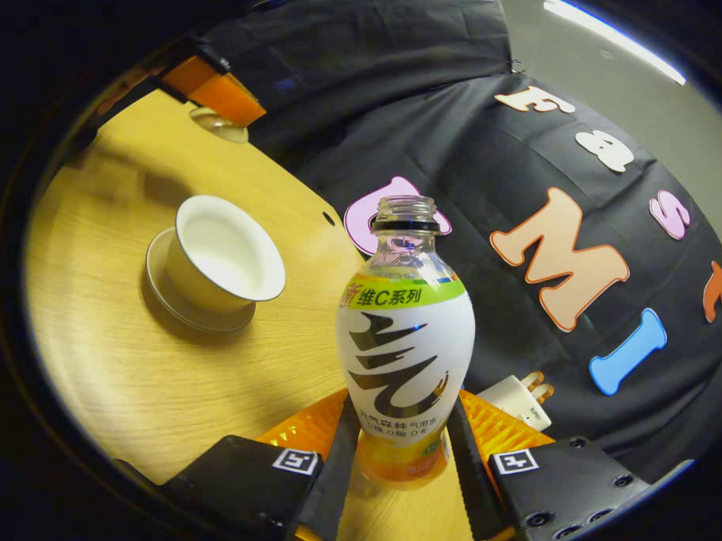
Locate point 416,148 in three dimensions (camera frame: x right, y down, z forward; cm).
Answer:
(16.6, -46.8, 75.2)

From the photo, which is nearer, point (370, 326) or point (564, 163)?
point (370, 326)

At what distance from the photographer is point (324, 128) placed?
84.4 cm

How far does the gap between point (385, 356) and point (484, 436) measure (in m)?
0.06

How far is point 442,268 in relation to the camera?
93 millimetres

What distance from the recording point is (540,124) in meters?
0.58

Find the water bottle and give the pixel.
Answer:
[405, 346]

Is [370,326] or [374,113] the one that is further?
[374,113]

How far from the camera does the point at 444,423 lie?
0.310ft

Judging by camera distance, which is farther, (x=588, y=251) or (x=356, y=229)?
(x=356, y=229)

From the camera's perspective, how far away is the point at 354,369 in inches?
3.51

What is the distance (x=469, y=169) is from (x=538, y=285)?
452mm

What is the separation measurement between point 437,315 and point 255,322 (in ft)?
0.70

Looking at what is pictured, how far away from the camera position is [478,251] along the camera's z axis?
65.6 centimetres

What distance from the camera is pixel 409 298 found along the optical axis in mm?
82

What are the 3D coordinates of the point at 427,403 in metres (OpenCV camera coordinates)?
(0.023, 0.058, 0.083)

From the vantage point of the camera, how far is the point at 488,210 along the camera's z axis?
65.6 cm

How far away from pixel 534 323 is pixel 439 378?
0.64 meters

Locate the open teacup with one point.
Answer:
(225,259)
